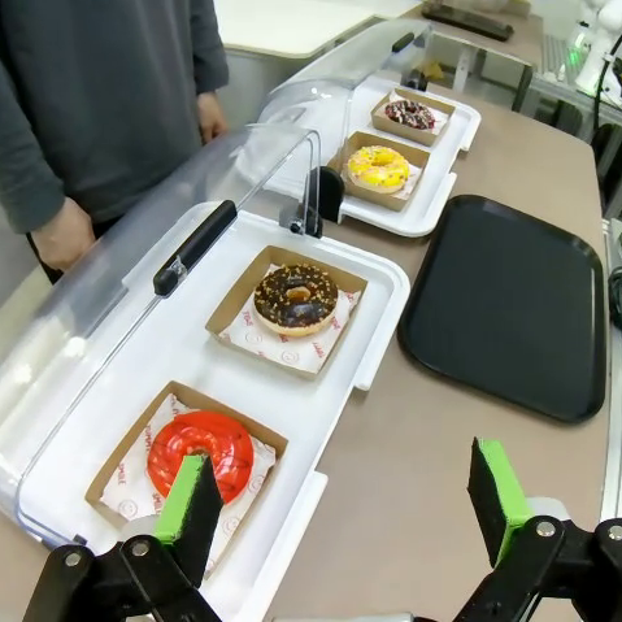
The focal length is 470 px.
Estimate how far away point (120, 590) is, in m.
0.085
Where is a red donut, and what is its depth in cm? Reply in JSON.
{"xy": [205, 433], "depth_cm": 40.0}
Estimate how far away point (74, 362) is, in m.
0.460
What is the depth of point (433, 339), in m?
0.532
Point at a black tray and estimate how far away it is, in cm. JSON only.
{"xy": [503, 317], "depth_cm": 56.0}
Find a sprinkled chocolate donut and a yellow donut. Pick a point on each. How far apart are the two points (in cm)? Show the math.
Sprinkled chocolate donut: at (295, 298), depth: about 51.8 cm
Yellow donut: at (378, 168), depth: about 68.3 cm
Difference across the image: about 23.5 cm
Depth difference = 68.3 - 51.8 = 16.5 cm
Total distance = sqrt(difference across the image^2 + depth difference^2) = sqrt(23.5^2 + 16.5^2) = 28.7 cm
